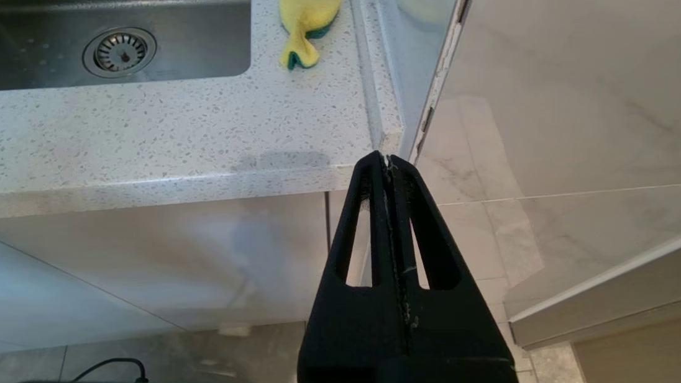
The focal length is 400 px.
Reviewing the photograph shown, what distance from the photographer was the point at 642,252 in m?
0.586

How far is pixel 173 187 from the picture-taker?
11.33 inches

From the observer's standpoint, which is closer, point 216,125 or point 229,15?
point 216,125

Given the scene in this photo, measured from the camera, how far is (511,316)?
38.93 inches

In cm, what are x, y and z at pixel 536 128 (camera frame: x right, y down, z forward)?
(13.6, -4.4, 27.2)

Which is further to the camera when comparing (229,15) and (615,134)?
(229,15)

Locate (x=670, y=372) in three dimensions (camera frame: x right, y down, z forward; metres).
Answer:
(0.605, 0.331, 0.722)

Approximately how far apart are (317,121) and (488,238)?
275mm

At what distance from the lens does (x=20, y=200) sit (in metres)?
0.286

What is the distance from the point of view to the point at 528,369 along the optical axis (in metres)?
1.031

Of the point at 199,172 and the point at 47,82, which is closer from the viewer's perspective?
the point at 199,172

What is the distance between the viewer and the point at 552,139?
287 mm

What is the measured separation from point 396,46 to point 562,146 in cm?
14.5

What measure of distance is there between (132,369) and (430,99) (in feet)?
3.847

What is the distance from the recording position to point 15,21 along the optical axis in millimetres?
686

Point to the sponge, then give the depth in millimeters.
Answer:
(306, 22), 354 millimeters

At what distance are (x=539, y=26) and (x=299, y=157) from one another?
6.81 inches

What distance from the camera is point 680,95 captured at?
252 mm
